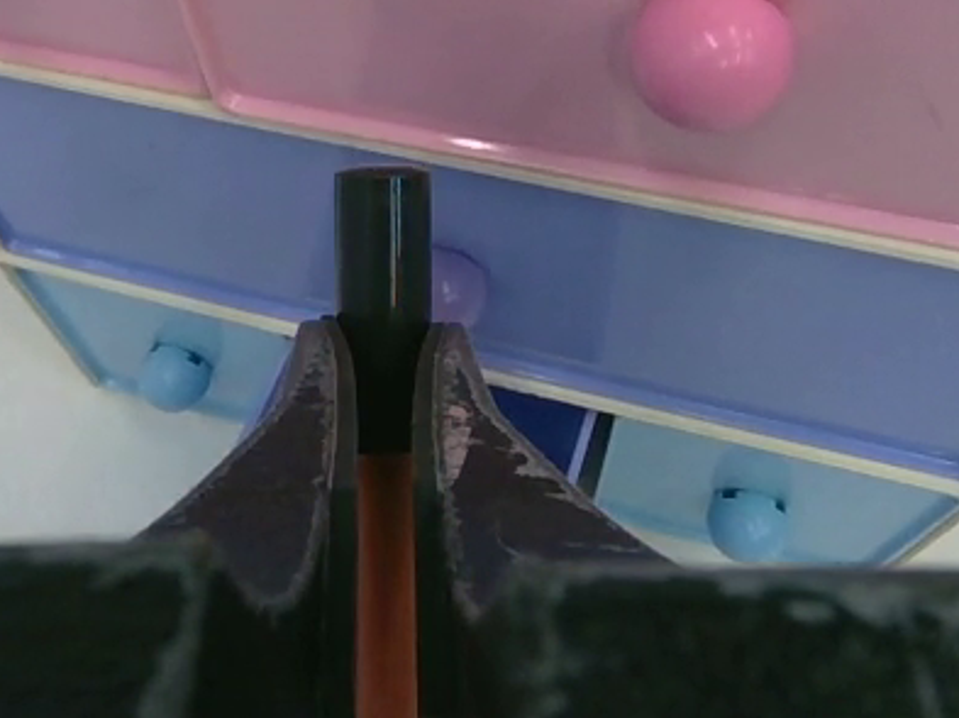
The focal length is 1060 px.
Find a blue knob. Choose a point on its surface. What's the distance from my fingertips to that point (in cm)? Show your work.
Where the fingertips would meet: at (395, 346), depth ≈ 14.9 cm
Blue knob: at (747, 516), depth ≈ 24.8 cm
Ahead = object depth - fingertip depth = 24.8 - 14.9 = 9.9 cm
Right of the fingertips ≈ 8.2 cm
Down from the fingertips ≈ 5.3 cm
Straight-line distance = √(ahead² + right² + down²) = √(9.9² + 8.2² + 5.3²) = 13.9 cm
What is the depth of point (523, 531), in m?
0.078
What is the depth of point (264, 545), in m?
0.075
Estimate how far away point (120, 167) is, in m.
0.206
